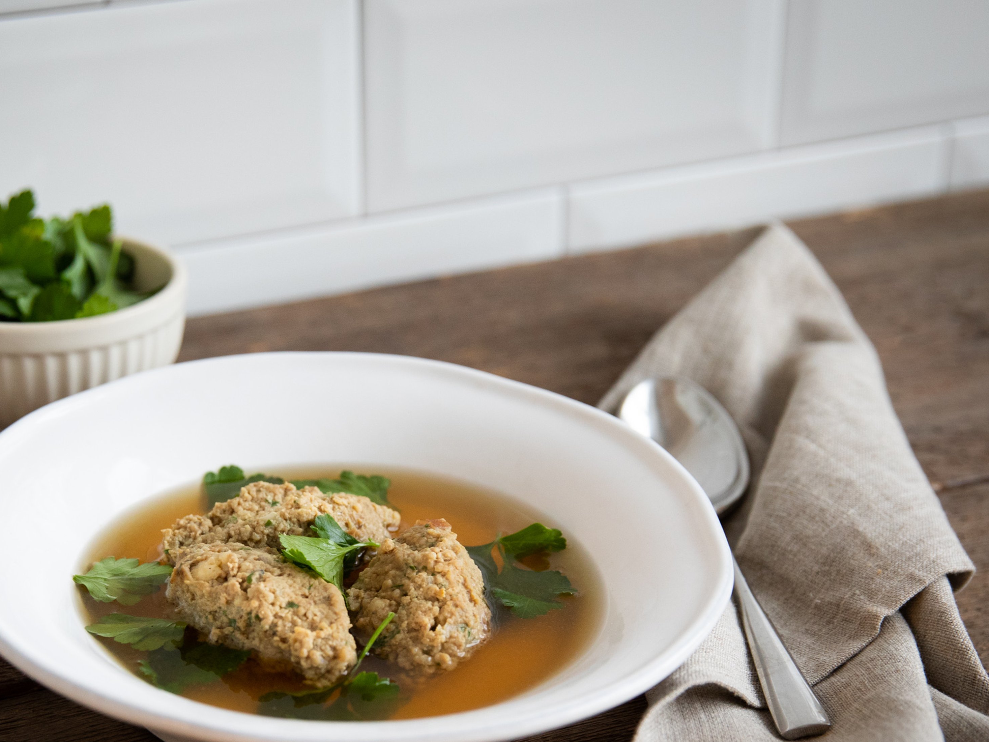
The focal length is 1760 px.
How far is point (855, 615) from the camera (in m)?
0.540
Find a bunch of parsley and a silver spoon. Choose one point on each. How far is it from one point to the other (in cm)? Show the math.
Bunch of parsley: at (35, 267), depth ≈ 65.2 cm
Silver spoon: at (725, 485), depth ≈ 62.5 cm
Gap in the image plane ≈ 26.2 cm
Depth gap = 65.2 − 62.5 = 2.7 cm
Straight-line distance = √(gap in the image plane² + depth gap²) = √(26.2² + 2.7²) = 26.3 cm
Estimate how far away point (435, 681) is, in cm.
51.5
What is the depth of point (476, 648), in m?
0.529
